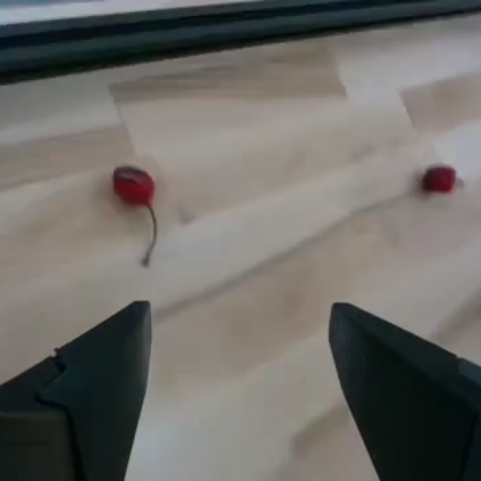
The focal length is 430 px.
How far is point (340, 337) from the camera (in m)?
0.100
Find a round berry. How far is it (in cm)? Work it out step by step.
Position in the image: (438, 179)
Edges: (421, 179), (457, 179)
Size in the image = 457 - 421 = 36 px
True size ≈ 2.5 cm
Depth = focal length · true size / size in the image = 430 · 2.5 / 36 = 29.9 cm
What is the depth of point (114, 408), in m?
0.076
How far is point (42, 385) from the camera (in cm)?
6.4
